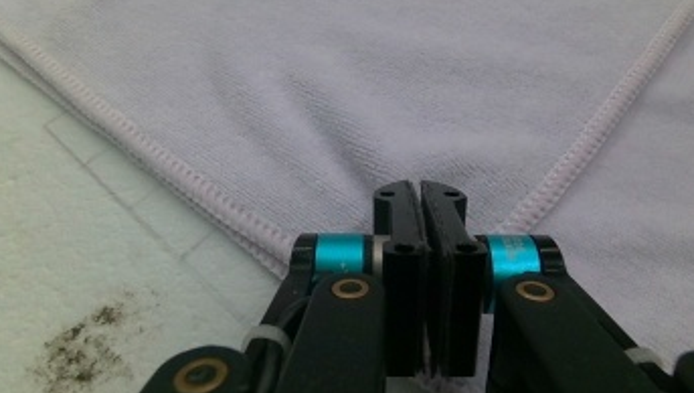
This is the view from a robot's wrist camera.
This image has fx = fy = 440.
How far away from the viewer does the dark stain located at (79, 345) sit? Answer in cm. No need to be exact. 11 cm
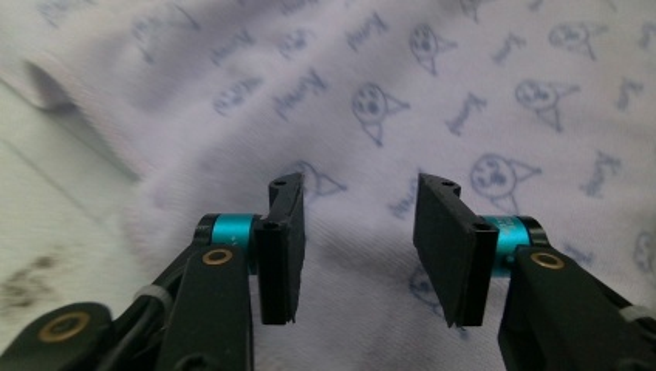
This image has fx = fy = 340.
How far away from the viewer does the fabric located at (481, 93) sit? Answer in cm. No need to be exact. 16 cm
